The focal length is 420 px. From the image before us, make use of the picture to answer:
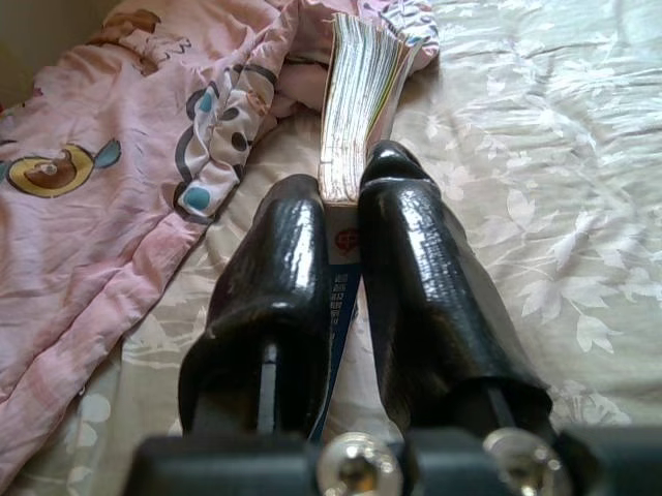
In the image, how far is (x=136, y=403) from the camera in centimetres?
29.6

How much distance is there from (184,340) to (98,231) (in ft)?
0.465

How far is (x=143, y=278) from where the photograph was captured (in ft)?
1.190

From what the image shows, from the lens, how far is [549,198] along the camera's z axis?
38.6cm

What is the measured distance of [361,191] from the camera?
0.276ft

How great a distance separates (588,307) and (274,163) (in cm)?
33.1

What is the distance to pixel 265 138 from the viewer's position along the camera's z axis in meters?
0.495

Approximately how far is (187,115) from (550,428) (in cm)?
47.9

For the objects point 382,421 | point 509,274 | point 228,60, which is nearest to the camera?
point 382,421

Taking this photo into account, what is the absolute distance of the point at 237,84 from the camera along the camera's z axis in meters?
0.466

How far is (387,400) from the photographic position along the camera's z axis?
0.287 feet

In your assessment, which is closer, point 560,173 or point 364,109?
point 364,109

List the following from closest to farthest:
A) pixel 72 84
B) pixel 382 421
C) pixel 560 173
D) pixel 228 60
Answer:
pixel 382 421 → pixel 560 173 → pixel 228 60 → pixel 72 84

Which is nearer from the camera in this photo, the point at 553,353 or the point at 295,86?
the point at 553,353

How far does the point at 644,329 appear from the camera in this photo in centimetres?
29.0

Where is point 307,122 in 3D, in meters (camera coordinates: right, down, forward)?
(-0.024, -0.154, 0.515)

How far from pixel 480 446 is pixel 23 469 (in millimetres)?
339

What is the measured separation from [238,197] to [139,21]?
0.584 metres

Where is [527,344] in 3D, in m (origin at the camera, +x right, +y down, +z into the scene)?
(0.144, 0.071, 0.294)

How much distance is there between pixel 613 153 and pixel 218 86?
43.3 cm

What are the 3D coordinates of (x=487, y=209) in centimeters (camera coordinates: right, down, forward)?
(15.2, -3.4, 38.7)

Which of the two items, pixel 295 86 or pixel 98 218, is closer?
pixel 98 218

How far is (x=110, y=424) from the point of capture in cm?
28.9
